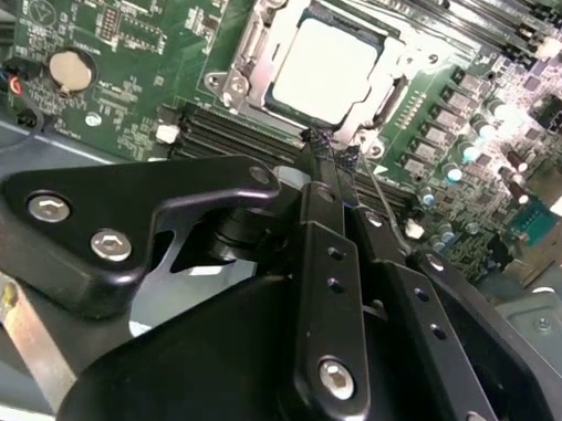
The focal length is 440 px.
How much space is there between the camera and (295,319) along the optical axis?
73 millimetres

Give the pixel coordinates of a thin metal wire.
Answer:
(388,211)

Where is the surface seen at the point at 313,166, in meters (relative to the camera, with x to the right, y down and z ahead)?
(0.011, -0.015, 0.144)

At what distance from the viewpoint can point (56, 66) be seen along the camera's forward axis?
21.2 cm

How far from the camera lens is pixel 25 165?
0.21m

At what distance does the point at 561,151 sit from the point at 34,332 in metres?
0.26

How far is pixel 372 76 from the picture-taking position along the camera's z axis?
209 millimetres

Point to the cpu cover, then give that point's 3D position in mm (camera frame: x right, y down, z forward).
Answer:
[257, 41], at (-11, -79, 202)

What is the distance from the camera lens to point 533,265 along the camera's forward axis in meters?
0.25

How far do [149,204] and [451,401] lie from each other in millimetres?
62

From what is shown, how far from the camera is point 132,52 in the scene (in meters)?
0.21

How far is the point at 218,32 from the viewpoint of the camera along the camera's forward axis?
0.676ft

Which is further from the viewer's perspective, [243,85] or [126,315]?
[243,85]

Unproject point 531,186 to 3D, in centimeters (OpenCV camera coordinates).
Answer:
(14.3, -1.4, 24.5)

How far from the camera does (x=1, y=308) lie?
77mm

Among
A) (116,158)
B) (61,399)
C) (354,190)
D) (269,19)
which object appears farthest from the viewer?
(116,158)

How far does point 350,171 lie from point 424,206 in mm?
117

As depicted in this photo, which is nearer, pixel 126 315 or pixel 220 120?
pixel 126 315

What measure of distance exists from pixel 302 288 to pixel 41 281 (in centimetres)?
4.3
